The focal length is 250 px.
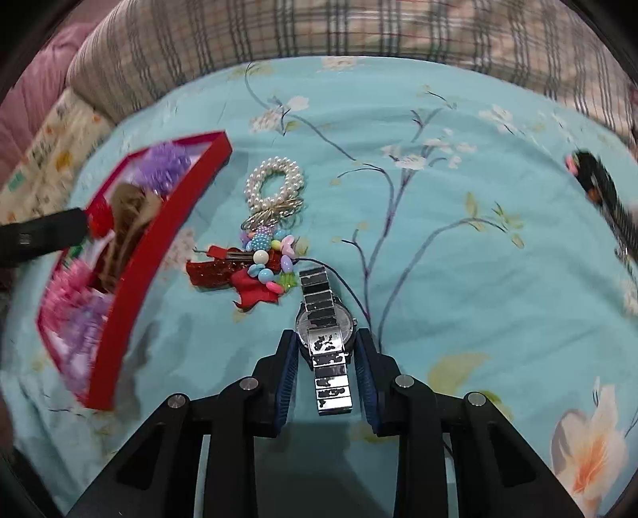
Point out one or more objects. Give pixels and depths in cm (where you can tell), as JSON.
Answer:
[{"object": "silver watch", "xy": [325, 331], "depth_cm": 11.6}, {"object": "black comb clip", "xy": [602, 191]}, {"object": "pearl bracelet", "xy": [275, 183]}, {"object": "red-rimmed box", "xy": [168, 223], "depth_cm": 17.4}]

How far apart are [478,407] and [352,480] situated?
0.06 m

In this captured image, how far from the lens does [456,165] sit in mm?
154

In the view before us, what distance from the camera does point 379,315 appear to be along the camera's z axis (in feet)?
0.39

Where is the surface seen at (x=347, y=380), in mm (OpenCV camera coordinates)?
(11, 47, 102)

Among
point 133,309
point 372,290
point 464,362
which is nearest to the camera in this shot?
point 464,362

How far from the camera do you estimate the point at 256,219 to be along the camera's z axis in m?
0.18

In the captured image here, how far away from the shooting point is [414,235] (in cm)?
13.7

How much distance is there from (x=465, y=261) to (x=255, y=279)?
0.12 m

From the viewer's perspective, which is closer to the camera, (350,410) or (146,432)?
(146,432)

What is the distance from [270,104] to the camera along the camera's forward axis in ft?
0.80

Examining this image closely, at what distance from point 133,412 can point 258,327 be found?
0.382 feet

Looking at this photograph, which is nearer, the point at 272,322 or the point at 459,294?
the point at 459,294

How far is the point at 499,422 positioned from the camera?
0.170ft

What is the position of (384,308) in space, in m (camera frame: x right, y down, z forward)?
(0.031, 0.017, 0.120)

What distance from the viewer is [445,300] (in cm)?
11.2

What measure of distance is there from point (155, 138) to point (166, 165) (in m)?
0.16

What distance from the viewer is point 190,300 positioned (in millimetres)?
157
